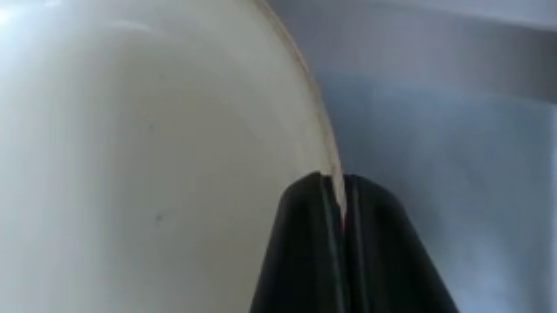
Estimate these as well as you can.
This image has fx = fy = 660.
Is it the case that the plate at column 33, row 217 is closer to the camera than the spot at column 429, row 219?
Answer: Yes
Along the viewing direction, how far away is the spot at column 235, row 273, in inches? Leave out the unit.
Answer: 6.7
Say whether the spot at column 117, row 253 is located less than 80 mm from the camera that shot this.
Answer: No
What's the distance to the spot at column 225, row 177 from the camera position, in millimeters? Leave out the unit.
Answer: 174
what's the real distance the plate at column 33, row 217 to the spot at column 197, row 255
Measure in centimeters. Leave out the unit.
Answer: 5.1
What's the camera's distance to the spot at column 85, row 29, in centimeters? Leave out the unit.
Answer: 18.6
